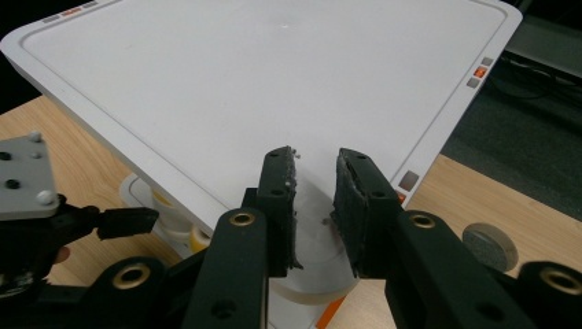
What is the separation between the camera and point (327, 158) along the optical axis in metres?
0.12

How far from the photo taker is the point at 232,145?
0.13 meters

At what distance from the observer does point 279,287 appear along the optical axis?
0.278 ft

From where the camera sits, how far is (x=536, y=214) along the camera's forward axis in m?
0.31

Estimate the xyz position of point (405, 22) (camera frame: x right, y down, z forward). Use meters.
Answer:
(0.080, -0.098, 0.205)

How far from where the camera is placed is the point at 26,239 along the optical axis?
0.515ft

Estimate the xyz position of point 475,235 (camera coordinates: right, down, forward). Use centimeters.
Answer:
(18.2, 7.0, 29.1)

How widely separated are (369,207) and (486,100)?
1.79m

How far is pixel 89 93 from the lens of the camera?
0.502ft

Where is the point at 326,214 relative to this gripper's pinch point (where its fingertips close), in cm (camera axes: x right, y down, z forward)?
(0.3, 1.1, -1.1)

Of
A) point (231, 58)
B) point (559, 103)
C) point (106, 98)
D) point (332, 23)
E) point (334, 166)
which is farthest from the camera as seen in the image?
point (559, 103)

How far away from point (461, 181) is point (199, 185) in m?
0.31

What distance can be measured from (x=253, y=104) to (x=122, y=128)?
2.41 inches

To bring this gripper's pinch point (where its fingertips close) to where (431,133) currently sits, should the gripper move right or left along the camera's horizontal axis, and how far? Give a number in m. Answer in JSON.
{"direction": "right", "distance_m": 0.051}

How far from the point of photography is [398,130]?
134 mm

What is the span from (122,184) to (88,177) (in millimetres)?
52

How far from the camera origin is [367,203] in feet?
0.23

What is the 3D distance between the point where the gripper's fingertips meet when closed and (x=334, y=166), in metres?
0.01

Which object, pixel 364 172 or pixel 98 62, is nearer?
pixel 364 172

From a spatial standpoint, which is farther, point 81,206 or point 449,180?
point 449,180

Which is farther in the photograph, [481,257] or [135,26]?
[481,257]

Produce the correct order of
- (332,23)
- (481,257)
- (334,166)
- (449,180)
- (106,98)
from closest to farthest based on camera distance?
(334,166)
(106,98)
(332,23)
(481,257)
(449,180)

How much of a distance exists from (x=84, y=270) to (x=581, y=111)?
207.1 centimetres

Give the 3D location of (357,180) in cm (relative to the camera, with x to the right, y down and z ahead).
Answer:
(1.8, 0.4, 8.0)

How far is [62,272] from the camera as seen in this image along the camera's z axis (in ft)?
0.85

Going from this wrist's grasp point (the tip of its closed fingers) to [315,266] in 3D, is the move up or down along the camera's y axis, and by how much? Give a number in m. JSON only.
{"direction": "down", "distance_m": 0.024}

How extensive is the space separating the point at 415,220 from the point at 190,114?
4.59 inches
